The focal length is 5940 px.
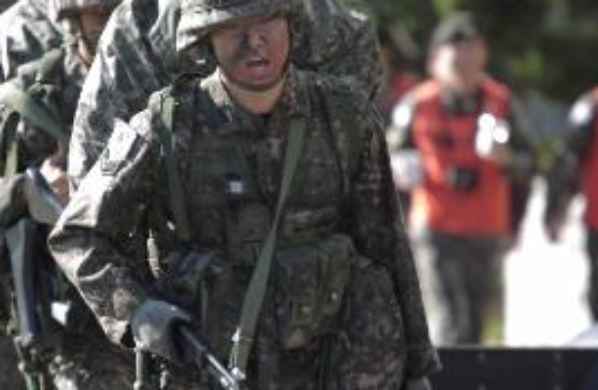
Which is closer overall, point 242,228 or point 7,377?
point 242,228

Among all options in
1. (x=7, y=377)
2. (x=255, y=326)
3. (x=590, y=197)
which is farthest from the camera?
(x=590, y=197)

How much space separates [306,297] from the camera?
13.4m

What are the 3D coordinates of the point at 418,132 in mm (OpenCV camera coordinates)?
(606, -317, 30214)

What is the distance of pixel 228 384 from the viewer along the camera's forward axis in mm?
12976

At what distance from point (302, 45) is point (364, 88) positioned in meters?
0.20

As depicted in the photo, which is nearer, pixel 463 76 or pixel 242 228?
pixel 242 228

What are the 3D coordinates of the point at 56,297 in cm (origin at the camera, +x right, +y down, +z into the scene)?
(-62, 26, 1510)

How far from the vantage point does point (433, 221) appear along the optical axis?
99.1 ft

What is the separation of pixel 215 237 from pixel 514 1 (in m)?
25.9

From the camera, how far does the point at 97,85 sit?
14078 mm

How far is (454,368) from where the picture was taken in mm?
17908

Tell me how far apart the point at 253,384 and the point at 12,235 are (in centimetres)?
203

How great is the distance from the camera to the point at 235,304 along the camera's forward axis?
13.5 metres

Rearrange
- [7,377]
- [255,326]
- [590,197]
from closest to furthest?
1. [255,326]
2. [7,377]
3. [590,197]

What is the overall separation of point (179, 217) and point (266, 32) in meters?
0.49

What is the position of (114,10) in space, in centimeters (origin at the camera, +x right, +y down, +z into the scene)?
(-47, -47, 1503)

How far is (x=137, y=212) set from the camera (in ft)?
44.6

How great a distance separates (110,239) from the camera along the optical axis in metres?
13.6

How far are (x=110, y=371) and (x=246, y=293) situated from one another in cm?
166

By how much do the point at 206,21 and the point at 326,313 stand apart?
28.9 inches

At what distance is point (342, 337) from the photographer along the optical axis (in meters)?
13.6

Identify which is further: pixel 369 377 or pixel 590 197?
pixel 590 197
